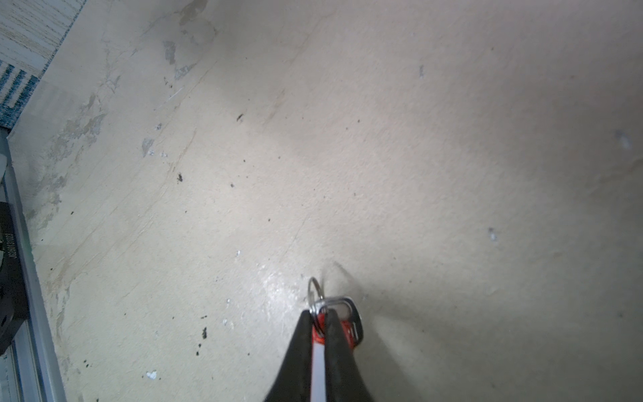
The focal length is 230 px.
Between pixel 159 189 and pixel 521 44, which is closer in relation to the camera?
pixel 521 44

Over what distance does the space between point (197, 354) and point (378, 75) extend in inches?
7.20

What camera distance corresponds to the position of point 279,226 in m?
0.130

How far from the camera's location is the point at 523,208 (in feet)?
0.290

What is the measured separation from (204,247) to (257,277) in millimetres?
47

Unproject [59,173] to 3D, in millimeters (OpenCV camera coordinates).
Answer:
(-302, -27, 265)

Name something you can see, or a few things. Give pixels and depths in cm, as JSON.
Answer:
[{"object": "red-tagged key", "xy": [342, 303], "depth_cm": 10.7}]

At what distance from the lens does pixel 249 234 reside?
0.451 feet

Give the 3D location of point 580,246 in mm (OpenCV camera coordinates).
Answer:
(92, 16, 80)

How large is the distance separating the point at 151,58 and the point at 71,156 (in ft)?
0.481

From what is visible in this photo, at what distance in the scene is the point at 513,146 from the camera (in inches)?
3.70

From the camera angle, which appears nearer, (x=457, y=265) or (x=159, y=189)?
(x=457, y=265)

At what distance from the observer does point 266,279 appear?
126mm

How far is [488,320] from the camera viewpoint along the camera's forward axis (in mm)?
85

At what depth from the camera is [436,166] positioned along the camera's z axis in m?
0.104

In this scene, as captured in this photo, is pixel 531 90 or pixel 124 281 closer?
pixel 531 90

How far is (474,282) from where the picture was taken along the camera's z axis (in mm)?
89

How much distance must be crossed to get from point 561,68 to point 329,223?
0.115m
